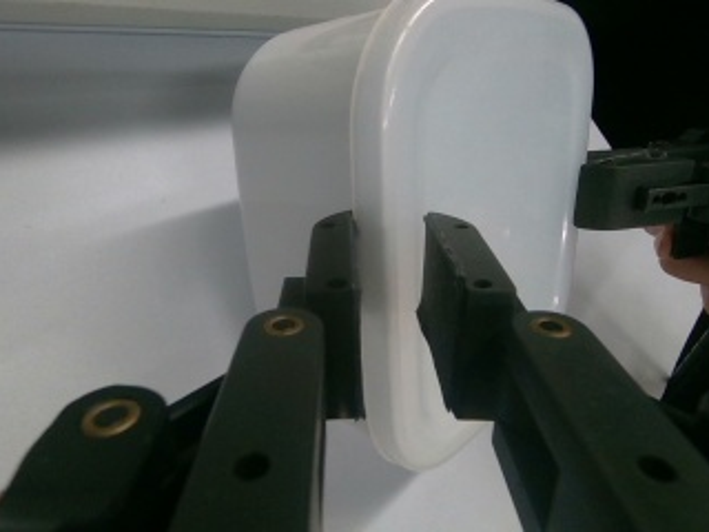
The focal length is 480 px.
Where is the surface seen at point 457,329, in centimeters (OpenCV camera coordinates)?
(1.7, 1.1, 8.0)

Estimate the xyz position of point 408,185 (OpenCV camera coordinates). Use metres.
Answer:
(0.013, -0.019, 0.112)

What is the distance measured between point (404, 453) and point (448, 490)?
0.087 meters

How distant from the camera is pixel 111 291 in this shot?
0.149 meters

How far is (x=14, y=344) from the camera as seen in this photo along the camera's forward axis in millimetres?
129

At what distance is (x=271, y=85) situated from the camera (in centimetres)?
14.4

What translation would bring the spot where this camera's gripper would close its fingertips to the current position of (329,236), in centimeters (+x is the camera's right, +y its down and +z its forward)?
(-1.1, -0.2, -0.7)

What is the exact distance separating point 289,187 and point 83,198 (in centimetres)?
6.9

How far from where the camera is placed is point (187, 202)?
177 mm

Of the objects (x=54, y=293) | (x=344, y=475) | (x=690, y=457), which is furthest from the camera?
(x=344, y=475)

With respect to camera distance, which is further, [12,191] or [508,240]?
[508,240]

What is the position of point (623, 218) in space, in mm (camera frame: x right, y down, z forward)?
(104, -18, 184)

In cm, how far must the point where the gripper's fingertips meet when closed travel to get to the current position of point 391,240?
0.4

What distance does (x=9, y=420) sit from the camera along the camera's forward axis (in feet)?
0.399

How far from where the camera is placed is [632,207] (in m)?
0.183

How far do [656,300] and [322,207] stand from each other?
0.386 metres

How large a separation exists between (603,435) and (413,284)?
6.8cm

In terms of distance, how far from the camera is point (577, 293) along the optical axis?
33.0 centimetres

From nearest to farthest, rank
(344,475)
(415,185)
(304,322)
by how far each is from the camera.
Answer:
(304,322) → (415,185) → (344,475)

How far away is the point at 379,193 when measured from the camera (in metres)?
0.108

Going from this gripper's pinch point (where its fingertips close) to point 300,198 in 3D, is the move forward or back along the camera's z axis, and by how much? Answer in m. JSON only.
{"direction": "forward", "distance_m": 0.033}

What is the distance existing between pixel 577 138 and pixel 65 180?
0.180 meters

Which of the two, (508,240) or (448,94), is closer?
(448,94)

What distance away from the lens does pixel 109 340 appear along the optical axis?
5.63 inches

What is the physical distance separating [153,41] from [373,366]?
16.7cm

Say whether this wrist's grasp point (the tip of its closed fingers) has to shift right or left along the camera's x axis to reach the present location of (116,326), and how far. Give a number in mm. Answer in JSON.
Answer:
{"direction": "left", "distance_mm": 78}

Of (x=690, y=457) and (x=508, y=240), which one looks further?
(x=508, y=240)
